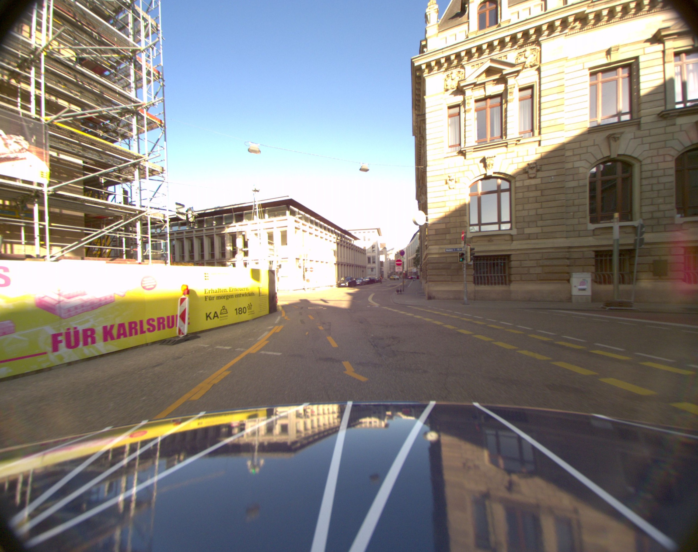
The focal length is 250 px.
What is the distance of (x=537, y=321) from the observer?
27.8 feet

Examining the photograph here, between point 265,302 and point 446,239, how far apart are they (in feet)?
37.2

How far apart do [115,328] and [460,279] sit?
15.4 meters

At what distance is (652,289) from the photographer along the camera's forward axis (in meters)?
12.1

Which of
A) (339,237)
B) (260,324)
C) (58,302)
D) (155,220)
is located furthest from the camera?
(339,237)

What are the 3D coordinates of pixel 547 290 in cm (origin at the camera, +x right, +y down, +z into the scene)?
(1085, 65, 1350)

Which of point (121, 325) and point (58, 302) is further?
point (121, 325)

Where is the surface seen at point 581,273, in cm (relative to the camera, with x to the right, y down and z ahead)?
(1212, -25, 1283)

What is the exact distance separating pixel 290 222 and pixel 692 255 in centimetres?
2926

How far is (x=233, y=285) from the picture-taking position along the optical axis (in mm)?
8645

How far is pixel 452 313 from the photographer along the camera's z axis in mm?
10625

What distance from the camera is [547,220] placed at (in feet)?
44.3

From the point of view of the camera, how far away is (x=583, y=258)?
13131 mm

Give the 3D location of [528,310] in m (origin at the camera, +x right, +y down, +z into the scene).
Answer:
(8.50, 1.49, 11.71)

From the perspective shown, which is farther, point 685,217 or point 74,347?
point 685,217

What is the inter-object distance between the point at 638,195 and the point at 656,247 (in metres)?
2.75

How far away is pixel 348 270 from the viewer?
5130 cm

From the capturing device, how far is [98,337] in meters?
5.23

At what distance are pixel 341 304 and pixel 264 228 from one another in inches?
768

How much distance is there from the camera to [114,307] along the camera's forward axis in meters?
5.51

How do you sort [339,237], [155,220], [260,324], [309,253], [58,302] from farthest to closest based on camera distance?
1. [339,237]
2. [309,253]
3. [155,220]
4. [260,324]
5. [58,302]

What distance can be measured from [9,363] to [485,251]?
1753 cm

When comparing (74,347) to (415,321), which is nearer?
(74,347)
